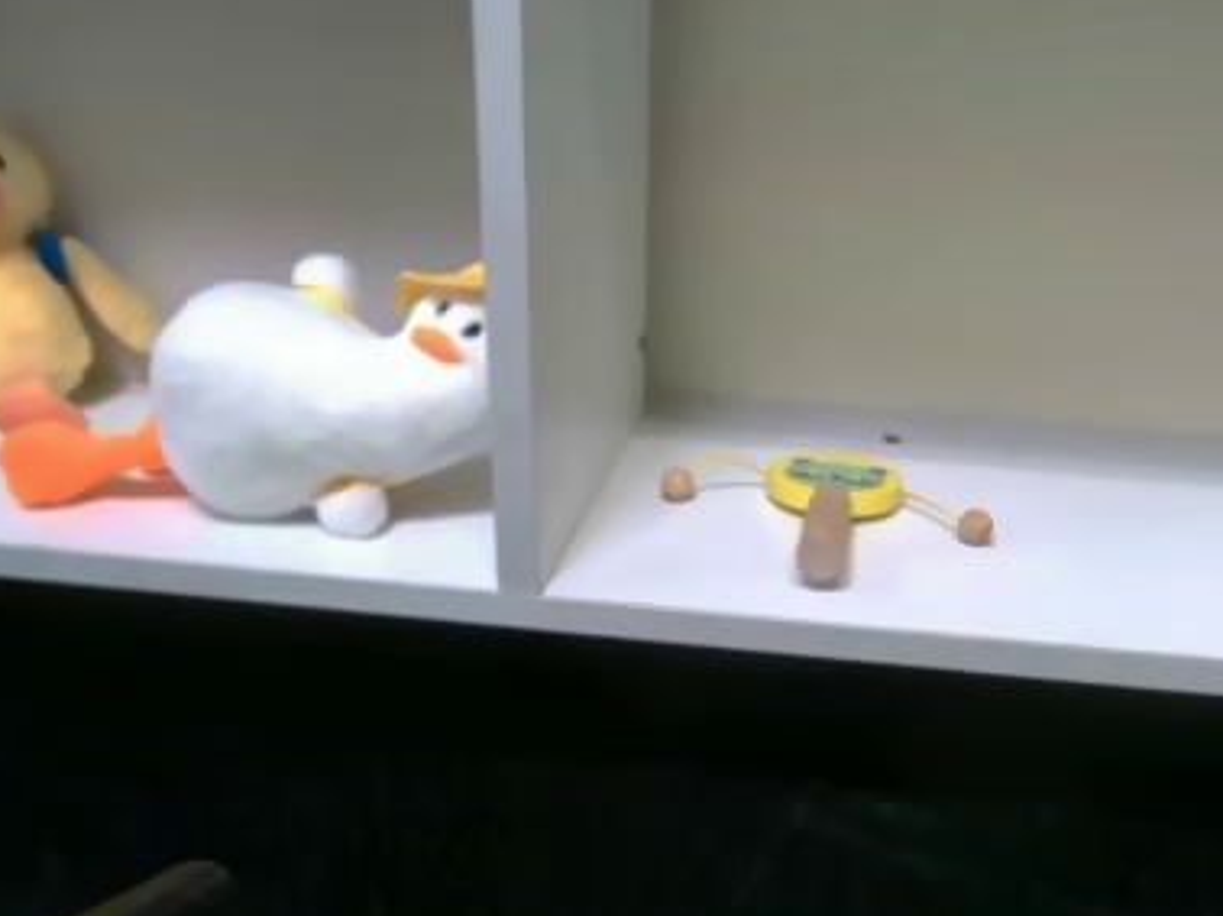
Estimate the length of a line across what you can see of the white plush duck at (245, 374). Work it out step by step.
Physical size ≈ 7.4 cm
Edges: (239, 514), (249, 282)
Size in pixels = √((249 - 239)² + (514 - 282)²) = 232 px
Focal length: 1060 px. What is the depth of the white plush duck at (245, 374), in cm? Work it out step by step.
Depth = focal length × physical size / size in pixels = 1060 × 7.4 / 232 = 33.8 cm
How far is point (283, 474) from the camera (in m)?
0.331
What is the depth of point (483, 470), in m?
0.389
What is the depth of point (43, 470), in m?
0.349
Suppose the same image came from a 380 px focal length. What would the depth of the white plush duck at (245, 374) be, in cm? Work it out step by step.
Depth = focal length × physical size / size in pixels = 380 × 7.4 / 232 = 12.1 cm
